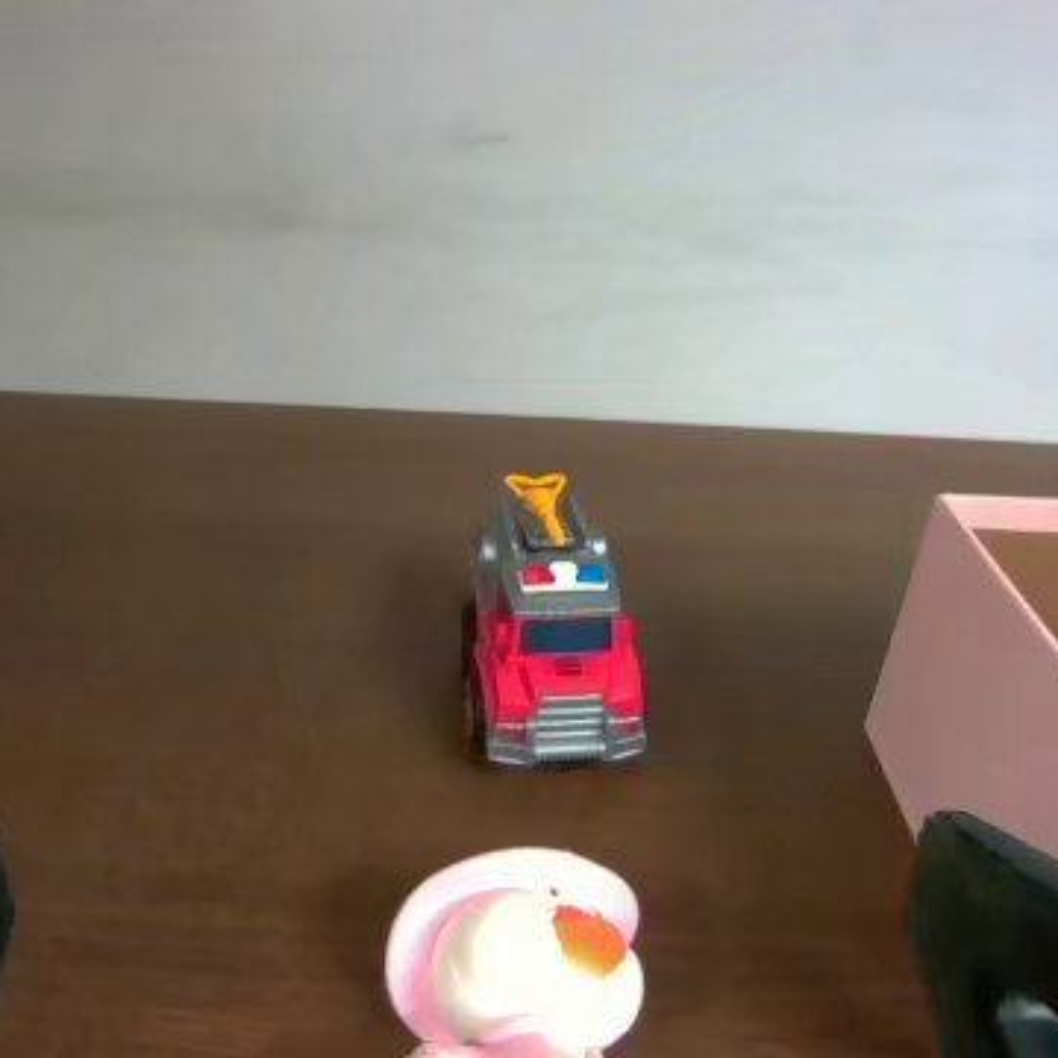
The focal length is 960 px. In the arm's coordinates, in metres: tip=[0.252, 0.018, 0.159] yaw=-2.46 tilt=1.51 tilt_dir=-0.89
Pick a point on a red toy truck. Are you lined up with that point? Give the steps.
Red toy truck: at (553, 653)
Going straight down, the gripper lands: below the picture
Offset right in the picture ~ 0.036 m
Offset up in the picture ~ 0.204 m
Picture right, in the arm's axes = (cos(yaw), sin(yaw)) = (cos(-2.46), sin(-2.46)) = (-0.777, -0.630)
Picture up, in the arm's axes = (-sin(yaw), cos(yaw)) = (0.630, -0.777)
Move = offset right * picture right + offset up * picture up = 0.036 * (-0.777, -0.630) + 0.204 * (0.630, -0.777) = (0.101, -0.181) m
New position = tip + move = (0.252, 0.018) + (0.101, -0.181) = (0.353, -0.163) m
Length of the move = sqrt(0.101**2 + (-0.181)**2) = 0.207 m
Lined up (within 0.02 m)? 0.207 >= 0.02, so no
